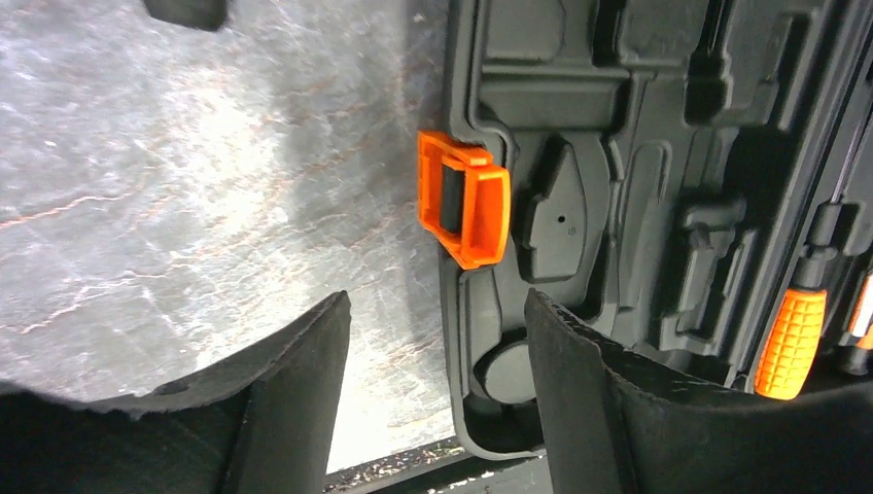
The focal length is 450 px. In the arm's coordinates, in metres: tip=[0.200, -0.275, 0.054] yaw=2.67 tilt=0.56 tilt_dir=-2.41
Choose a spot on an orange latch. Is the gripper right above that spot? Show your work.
Orange latch: pixel (474, 244)
Going straight down, the gripper lands at: (415, 257)
Error right in the picture ≈ 0.013 m
Error up in the picture ≈ 0.019 m
Picture right, in the arm's axes = (cos(yaw), sin(yaw)) = (cos(2.67), sin(2.67)) = (-0.891, 0.454)
Picture up, in the arm's axes = (-sin(yaw), cos(yaw)) = (-0.454, -0.891)
Move = error right × picture right + error up × picture up = 0.013 × (-0.891, 0.454) + 0.019 × (-0.454, -0.891) = (-0.020, -0.011) m
Goal = tip + move = (0.200, -0.275) + (-0.020, -0.011) = (0.180, -0.286) m
Length of the move = √((-0.020)² + (-0.011)²) = 0.023 m
Lined up (within 0.02 m)? 0.023 ≥ 0.02, so no
